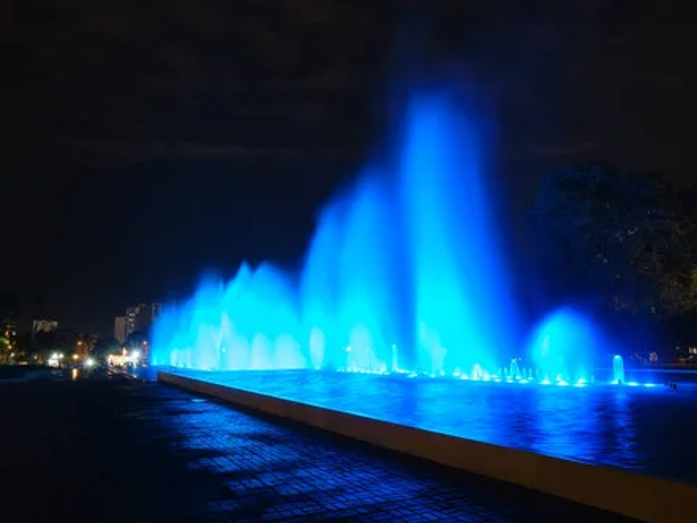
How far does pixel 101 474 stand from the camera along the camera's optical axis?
23.0ft

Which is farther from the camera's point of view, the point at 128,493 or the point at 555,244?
the point at 555,244

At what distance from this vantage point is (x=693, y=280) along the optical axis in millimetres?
30892

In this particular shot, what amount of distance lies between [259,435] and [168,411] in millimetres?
5105

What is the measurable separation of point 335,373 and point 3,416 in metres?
16.1

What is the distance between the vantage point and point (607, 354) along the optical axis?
2988 cm

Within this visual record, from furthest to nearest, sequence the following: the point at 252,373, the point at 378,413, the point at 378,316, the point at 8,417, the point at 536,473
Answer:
1. the point at 378,316
2. the point at 252,373
3. the point at 8,417
4. the point at 378,413
5. the point at 536,473

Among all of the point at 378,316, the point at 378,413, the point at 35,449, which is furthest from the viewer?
the point at 378,316

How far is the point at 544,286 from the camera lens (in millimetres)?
31649

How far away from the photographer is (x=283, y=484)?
6.44m

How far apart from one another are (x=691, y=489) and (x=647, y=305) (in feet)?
89.0

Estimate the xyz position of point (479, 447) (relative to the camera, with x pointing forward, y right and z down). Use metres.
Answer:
(6.60, 1.40, 2.00)

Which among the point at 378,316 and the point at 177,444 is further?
the point at 378,316

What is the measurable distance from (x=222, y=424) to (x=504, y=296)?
24247 mm

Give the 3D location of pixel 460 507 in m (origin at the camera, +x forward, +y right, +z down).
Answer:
(5.43, 0.99, 2.18)

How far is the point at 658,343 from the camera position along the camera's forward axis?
31.8m

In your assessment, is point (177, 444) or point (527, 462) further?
point (177, 444)

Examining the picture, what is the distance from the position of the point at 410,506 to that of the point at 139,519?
7.80 feet

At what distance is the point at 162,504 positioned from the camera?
5635 mm

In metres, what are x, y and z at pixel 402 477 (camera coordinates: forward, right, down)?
(6.60, 0.58, 2.34)

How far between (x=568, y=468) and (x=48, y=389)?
24418mm

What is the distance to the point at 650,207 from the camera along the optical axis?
96.5 feet

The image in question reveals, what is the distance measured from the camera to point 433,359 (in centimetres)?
3294
